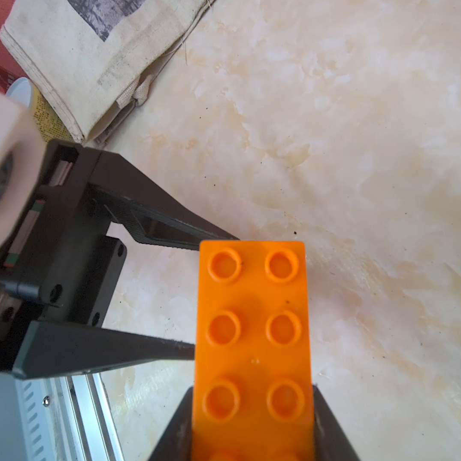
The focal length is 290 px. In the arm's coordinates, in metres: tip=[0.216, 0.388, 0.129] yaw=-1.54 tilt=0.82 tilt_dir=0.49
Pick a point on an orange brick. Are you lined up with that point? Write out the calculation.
Orange brick: at (253, 459)
Going straight down, the gripper lands at: (250, 404)
Offset right in the picture ~ 0.012 m
Offset up in the picture ~ -0.004 m
Picture right, in the arm's axes = (cos(yaw), sin(yaw)) = (cos(-1.54), sin(-1.54)) = (0.031, -1.000)
Picture up, in the arm's axes = (-sin(yaw), cos(yaw)) = (1.000, 0.031)
Move = offset right * picture right + offset up * picture up = 0.012 * (0.031, -1.000) + (-0.004) * (1.000, 0.031) = (-0.004, -0.012) m
New position = tip + move = (0.216, 0.388) + (-0.004, -0.012) = (0.212, 0.376) m
Distance to move = sqrt((-0.004)**2 + (-0.012)**2) = 0.013 m
Lined up (within 0.02 m)? 0.013 < 0.02, so yes
